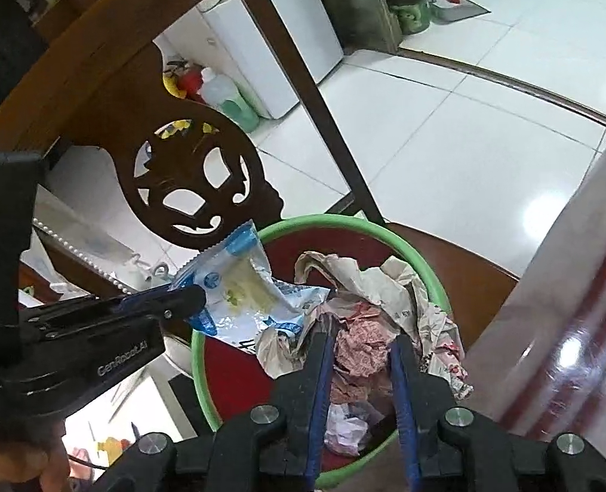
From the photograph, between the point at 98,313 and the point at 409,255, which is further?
the point at 409,255

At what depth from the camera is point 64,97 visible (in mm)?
302

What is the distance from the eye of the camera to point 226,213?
18.34 inches

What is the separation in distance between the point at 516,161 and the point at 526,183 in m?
0.09

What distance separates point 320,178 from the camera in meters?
1.28

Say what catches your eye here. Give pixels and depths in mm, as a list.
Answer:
- blue-and-white plastic wrapper (242, 282): 250 mm
- dark carved wooden chair (116, 55): 310 mm

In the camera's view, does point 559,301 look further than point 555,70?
No

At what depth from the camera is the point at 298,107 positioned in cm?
153.5

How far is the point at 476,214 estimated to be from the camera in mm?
972

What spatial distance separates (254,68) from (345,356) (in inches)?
55.73

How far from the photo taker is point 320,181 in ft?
4.17

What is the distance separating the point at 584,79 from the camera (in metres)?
1.00

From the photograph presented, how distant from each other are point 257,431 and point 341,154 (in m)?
0.46

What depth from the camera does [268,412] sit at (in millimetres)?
79

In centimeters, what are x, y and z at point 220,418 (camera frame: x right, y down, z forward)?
(-8.0, 15.6, 30.6)

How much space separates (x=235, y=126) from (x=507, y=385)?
1.260 feet

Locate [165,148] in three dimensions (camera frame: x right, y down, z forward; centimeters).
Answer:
(-15.8, -10.9, 38.9)

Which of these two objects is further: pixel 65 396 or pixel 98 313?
pixel 98 313
